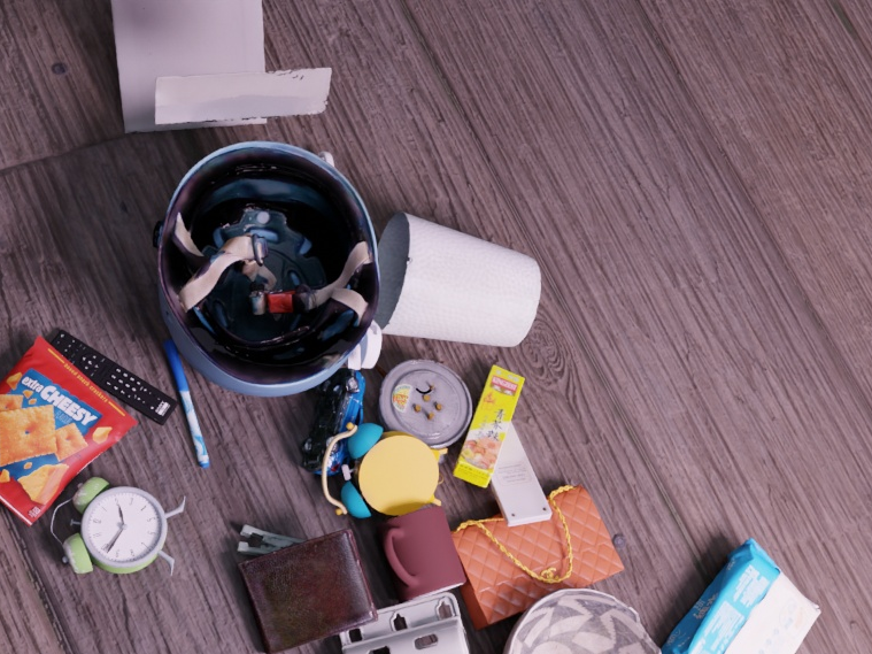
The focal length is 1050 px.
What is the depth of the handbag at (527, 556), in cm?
114.1
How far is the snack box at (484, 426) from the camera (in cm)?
116.0
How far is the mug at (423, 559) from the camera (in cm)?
107.8
